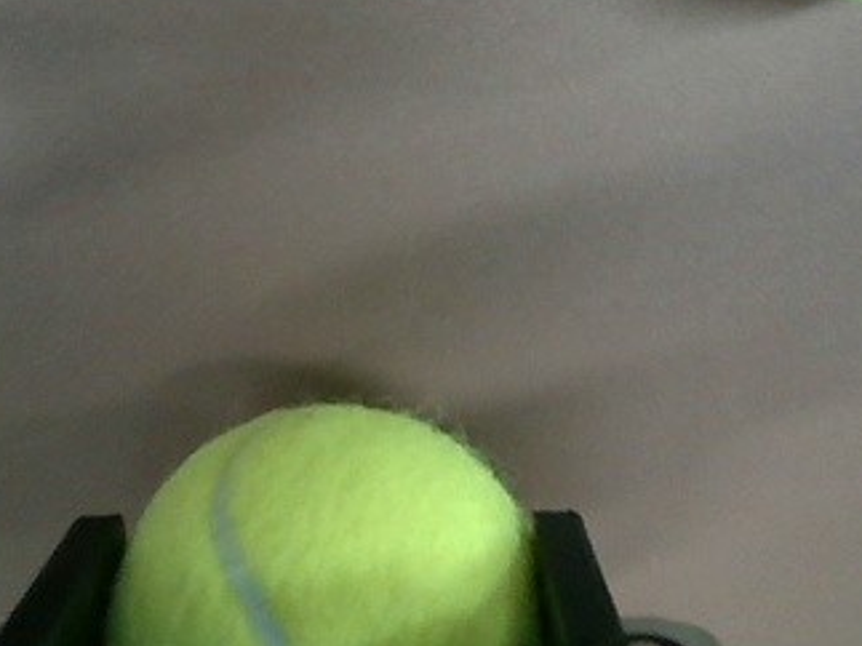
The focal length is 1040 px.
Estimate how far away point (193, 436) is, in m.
0.179
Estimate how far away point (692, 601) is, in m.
0.199
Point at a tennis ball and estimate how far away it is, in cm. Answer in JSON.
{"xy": [321, 639], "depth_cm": 11.8}
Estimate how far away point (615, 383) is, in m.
0.183
